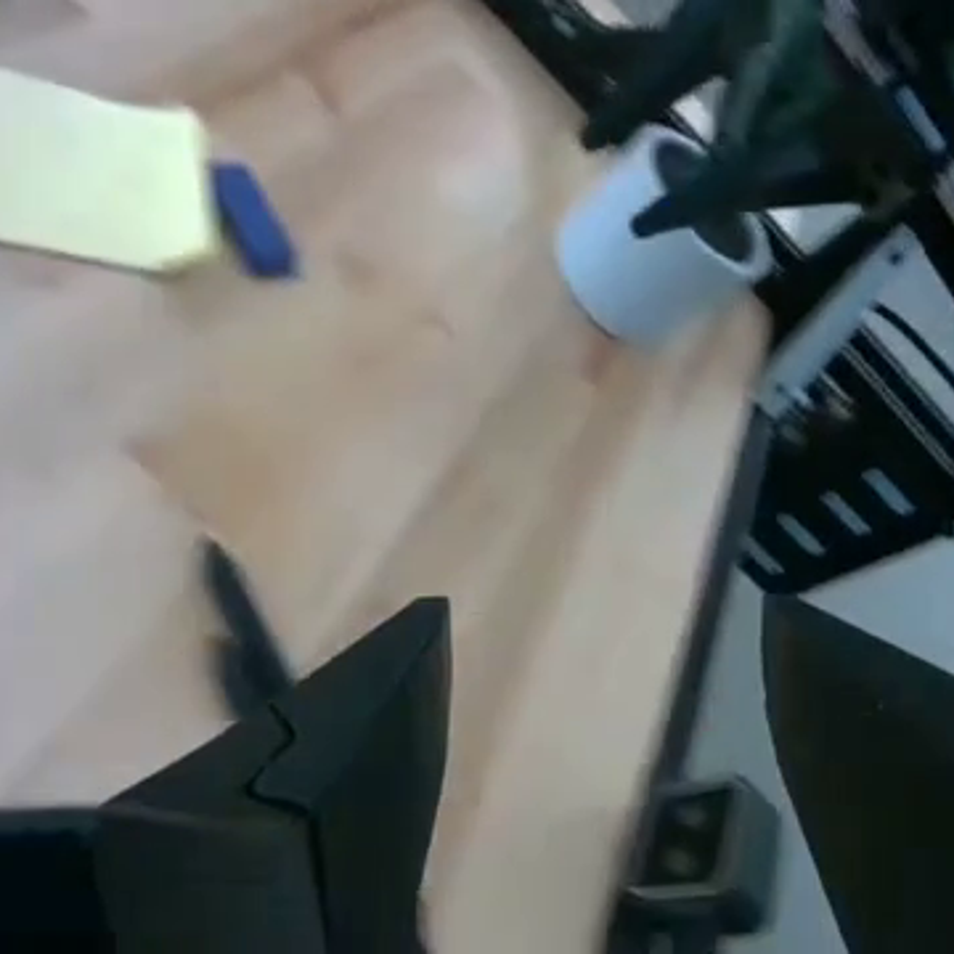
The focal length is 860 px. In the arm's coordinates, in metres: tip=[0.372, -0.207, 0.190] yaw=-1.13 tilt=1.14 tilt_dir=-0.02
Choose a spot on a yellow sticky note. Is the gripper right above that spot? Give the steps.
Yellow sticky note: at (88, 168)
Where the gripper would land: (89, 849)
Offset right in the image ~ -0.063 m
Offset up in the image ~ 0.218 m
Image right, in the arm's axes = (cos(yaw), sin(yaw)) = (cos(-1.13), sin(-1.13)) = (0.427, -0.904)
Image up, in the arm's axes = (-sin(yaw), cos(yaw)) = (0.904, 0.427)
Move = offset right * image right + offset up * image up = -0.063 * (0.427, -0.904) + 0.218 * (0.904, 0.427) = (0.170, 0.150) m
New position = tip + move = (0.372, -0.207) + (0.170, 0.150) = (0.542, -0.057) m
Distance to move = sqrt(0.170**2 + 0.150**2) = 0.227 m
Lined up (within 0.02 m)? 0.227 >= 0.02, so no
